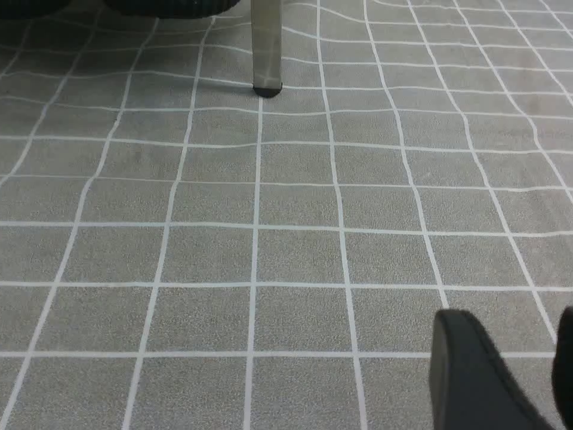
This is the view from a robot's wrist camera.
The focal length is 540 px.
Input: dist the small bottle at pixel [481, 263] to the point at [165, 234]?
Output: small bottle not visible
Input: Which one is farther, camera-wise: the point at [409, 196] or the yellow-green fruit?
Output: not visible
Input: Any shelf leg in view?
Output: yes
